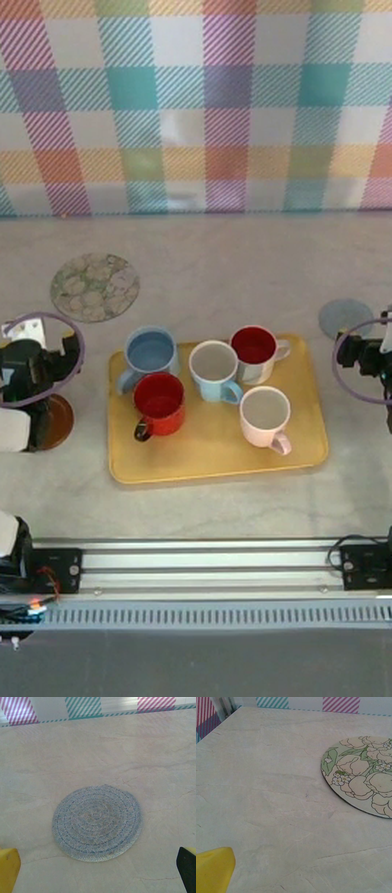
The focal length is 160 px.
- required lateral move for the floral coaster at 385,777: right
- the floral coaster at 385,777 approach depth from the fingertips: 6 in
